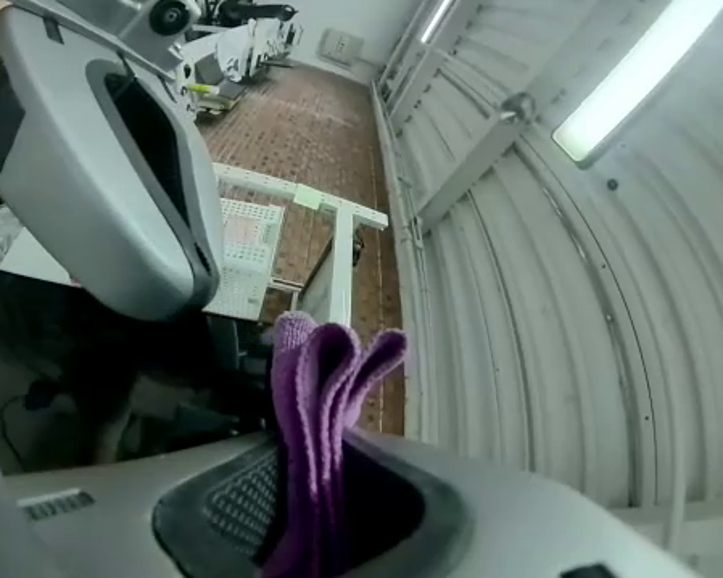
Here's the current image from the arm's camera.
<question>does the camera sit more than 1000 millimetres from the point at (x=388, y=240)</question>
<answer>yep</answer>
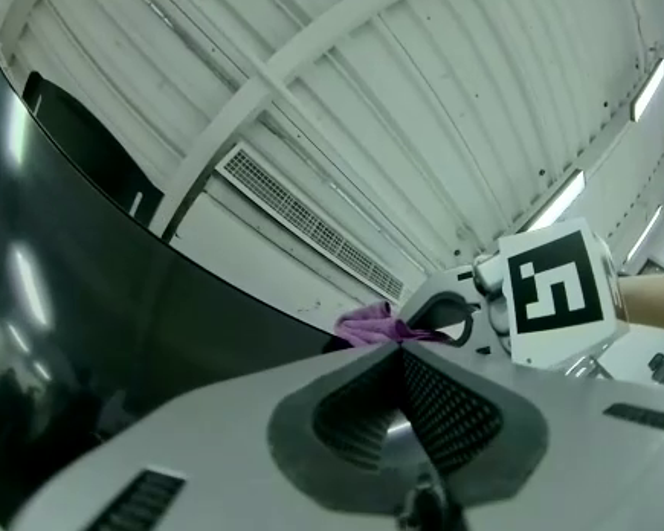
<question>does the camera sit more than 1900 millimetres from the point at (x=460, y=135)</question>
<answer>nope</answer>
